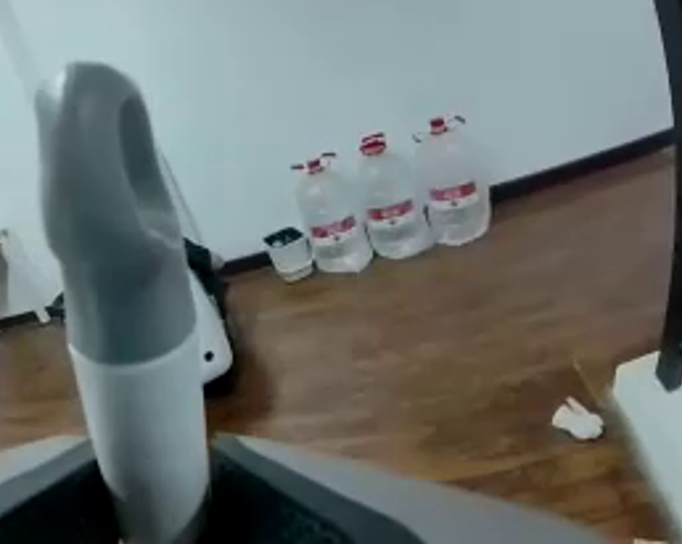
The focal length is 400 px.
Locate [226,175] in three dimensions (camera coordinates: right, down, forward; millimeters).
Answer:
(-562, -494, 1939)

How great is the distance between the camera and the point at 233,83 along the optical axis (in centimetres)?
173.7

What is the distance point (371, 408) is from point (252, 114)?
1.397 metres

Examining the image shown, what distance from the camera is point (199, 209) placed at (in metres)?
2.012

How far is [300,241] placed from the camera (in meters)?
1.954

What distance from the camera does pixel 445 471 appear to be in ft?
3.136

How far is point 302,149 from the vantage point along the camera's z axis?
6.249ft

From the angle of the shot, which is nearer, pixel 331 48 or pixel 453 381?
pixel 453 381

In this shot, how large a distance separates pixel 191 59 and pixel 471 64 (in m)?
1.302

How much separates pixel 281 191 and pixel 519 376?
52.71 inches

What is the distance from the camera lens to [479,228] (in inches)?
74.08

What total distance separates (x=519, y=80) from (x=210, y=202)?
5.310ft

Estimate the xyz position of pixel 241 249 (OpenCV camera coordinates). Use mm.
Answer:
(-523, -119, 2119)

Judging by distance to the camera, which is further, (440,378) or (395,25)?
(395,25)

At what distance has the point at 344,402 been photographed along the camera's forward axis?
1217mm

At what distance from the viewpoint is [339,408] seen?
47.37 inches

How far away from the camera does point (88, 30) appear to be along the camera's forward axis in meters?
1.499

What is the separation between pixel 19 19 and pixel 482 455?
8.798 ft

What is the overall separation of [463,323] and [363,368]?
0.368 meters

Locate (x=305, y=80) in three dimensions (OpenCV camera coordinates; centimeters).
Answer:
(-12.0, -88.2, 176.2)

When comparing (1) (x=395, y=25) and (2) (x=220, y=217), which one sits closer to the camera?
(1) (x=395, y=25)
